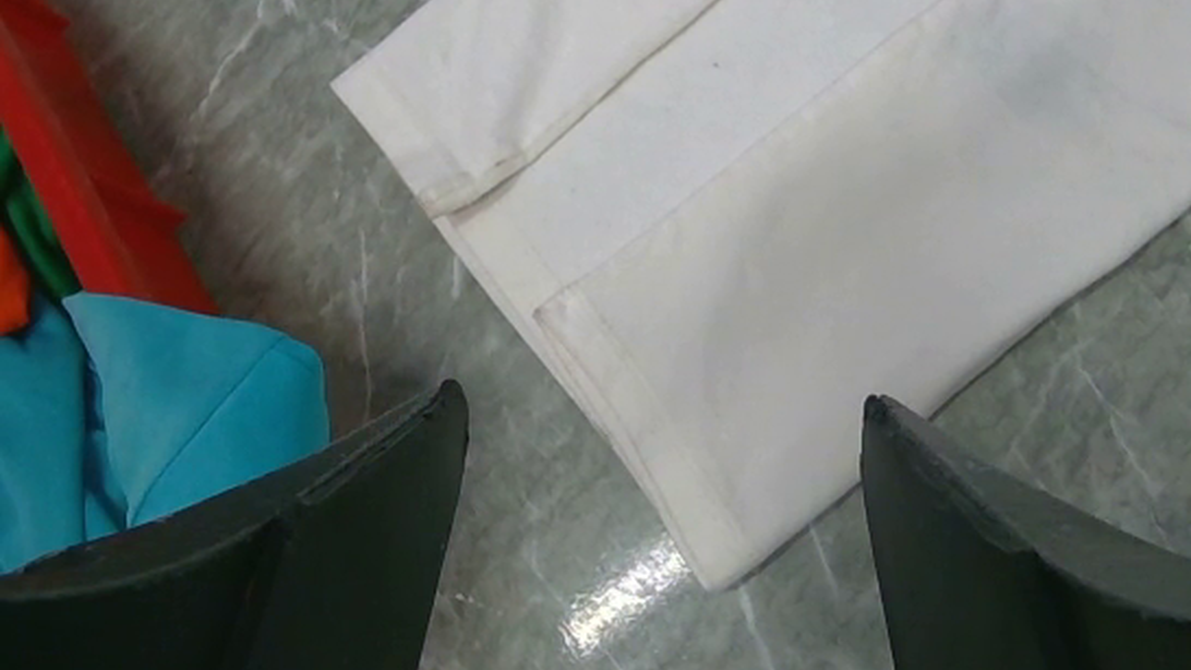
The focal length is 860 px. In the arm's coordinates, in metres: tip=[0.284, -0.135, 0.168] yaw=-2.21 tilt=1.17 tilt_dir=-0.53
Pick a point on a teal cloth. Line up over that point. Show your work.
Teal cloth: pixel (142, 409)
Spot straight below the gripper: (789, 482)
Gap right in the picture ~ -0.180 m
Gap up in the picture ~ 0.016 m
Picture right, in the arm's axes = (cos(yaw), sin(yaw)) = (cos(-2.21), sin(-2.21)) = (-0.597, -0.803)
Picture up, in the arm's axes = (-sin(yaw), cos(yaw)) = (0.803, -0.597)
Move = gap right * picture right + gap up * picture up = -0.180 * (-0.597, -0.803) + 0.016 * (0.803, -0.597) = (0.120, 0.135) m
Goal = tip + move = (0.284, -0.135) + (0.120, 0.135) = (0.404, 0.000) m
Length of the move = sqrt(0.120**2 + 0.135**2) = 0.181 m
Lined up already (within 0.02 m)? 0.181 >= 0.02, so no
